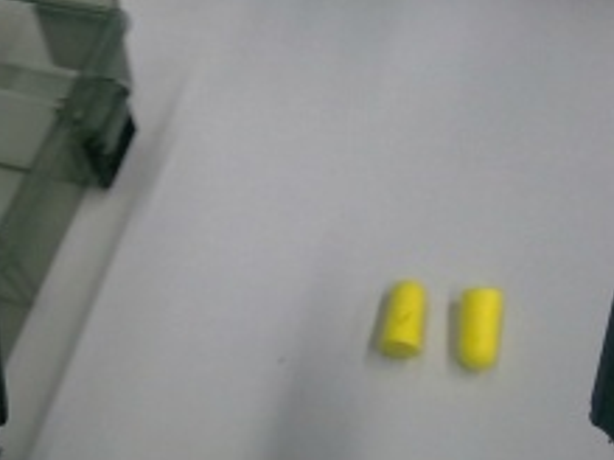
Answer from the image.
estimated depth of the spot at column 65, row 231: 0.20 m.
the cylinders located at column 405, row 321 / the spot at column 587, row 1 distance: 0.19 m.
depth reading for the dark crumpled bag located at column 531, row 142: No dark crumpled bag in view.
sensor-to-spot at column 127, row 119 distance: 0.21 m.
